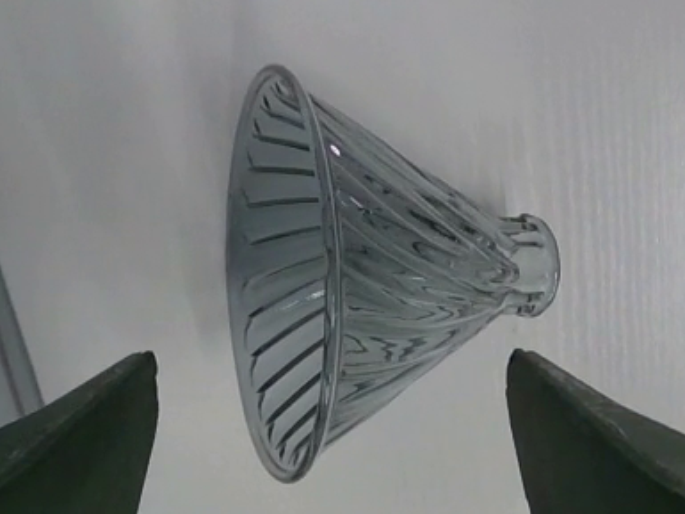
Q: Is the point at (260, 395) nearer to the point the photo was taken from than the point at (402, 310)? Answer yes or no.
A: No.
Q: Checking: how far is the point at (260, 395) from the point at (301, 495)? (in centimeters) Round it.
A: About 5 cm.
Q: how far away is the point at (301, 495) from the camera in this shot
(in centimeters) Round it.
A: About 26 cm.
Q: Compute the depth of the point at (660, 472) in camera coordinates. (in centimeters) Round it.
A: About 8 cm.
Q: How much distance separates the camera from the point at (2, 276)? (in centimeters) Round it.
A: About 25 cm.
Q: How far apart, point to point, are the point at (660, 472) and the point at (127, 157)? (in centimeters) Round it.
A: About 20 cm.
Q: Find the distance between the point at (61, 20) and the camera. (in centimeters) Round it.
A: About 23 cm.
